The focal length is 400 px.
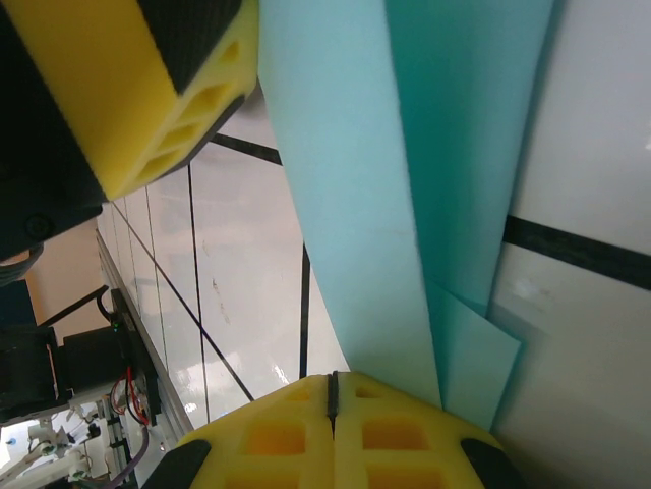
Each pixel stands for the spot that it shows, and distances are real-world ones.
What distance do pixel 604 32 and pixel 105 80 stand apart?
2.86 inches

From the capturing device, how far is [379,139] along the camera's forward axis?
6.6cm

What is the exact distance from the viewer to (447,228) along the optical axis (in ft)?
0.207

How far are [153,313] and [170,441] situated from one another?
0.428 feet

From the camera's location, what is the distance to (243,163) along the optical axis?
13.1 centimetres

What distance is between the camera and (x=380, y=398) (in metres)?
0.077

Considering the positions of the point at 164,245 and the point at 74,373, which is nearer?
the point at 164,245

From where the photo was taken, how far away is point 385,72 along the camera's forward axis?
6.2 cm

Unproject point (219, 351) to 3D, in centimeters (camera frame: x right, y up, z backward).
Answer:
(-5.1, -4.9, -19.2)

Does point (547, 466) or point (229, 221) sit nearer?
point (547, 466)

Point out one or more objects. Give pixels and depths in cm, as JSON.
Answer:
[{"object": "paper", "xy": [407, 173], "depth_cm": 6.4}]

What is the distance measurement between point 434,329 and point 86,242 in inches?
28.98

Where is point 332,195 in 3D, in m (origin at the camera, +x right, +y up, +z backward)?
(0.001, 0.011, -0.079)

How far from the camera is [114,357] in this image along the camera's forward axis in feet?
1.381

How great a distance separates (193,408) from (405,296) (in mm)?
238

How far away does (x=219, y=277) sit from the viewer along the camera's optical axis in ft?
0.565

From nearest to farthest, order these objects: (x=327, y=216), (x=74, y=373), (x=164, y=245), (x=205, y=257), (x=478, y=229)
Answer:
(x=478, y=229)
(x=327, y=216)
(x=205, y=257)
(x=164, y=245)
(x=74, y=373)

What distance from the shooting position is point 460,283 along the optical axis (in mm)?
65
